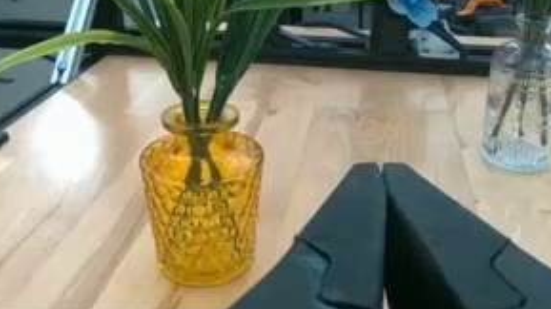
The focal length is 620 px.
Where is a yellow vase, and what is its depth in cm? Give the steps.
Position in the image: (201, 164)
Edges: (202, 124), (202, 285)
Span in the image = 285 - 124 = 161 px
Real span ≈ 9.7 cm
Distance = focal length × real span / span in the image = 620 × 9.7 / 161 = 37.4 cm
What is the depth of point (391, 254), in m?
0.089
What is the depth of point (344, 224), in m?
0.079
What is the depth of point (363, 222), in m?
0.080
